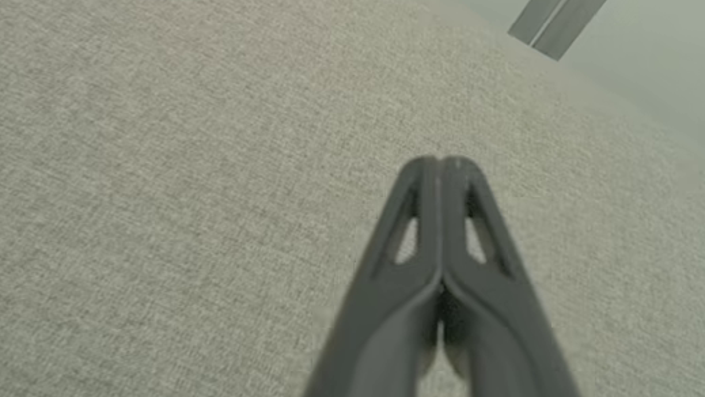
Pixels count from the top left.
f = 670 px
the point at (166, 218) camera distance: 22.6 centimeters.
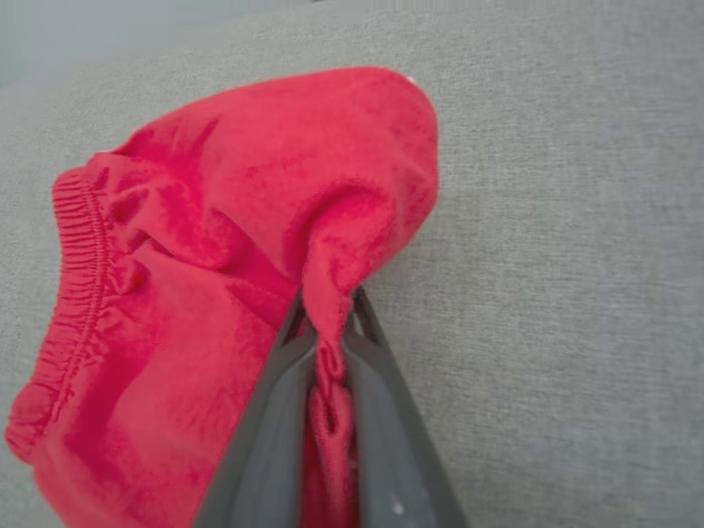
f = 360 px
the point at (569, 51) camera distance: 19.7 centimeters.
